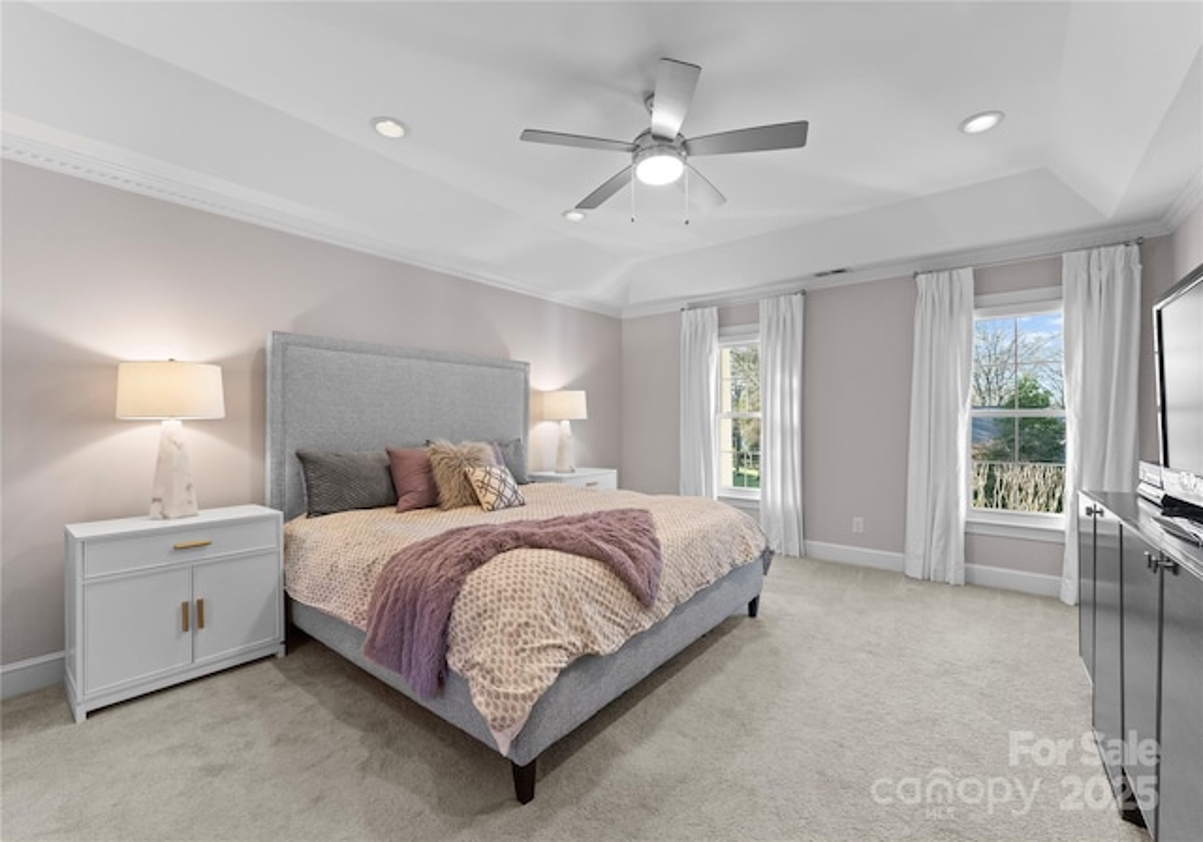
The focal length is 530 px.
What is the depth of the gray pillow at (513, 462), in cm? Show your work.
Opposite edges: (506, 439), (526, 483)
Physical size ~ 38.6 cm
Size in the image = sqrt((526 - 506)**2 + (483 - 439)**2) = 48 px
Distance = focal length * physical size / size in the image = 530 * 38.6 / 48 = 426.2 cm
